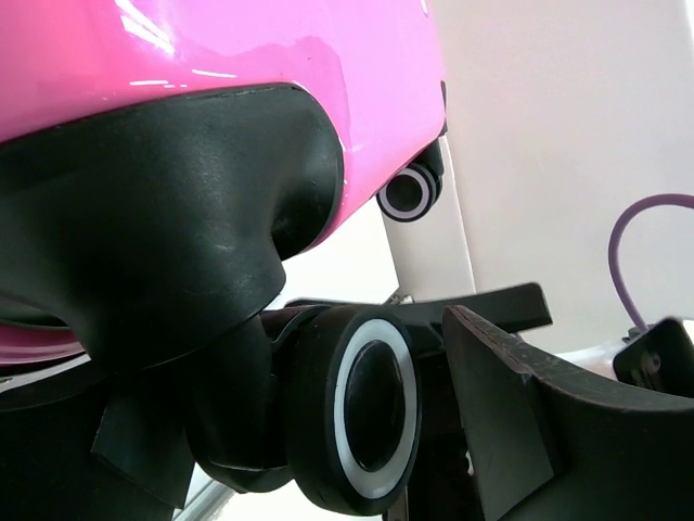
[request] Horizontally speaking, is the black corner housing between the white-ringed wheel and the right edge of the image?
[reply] no
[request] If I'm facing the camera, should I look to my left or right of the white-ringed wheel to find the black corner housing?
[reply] right
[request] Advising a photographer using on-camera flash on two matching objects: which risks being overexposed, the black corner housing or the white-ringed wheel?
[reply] the black corner housing
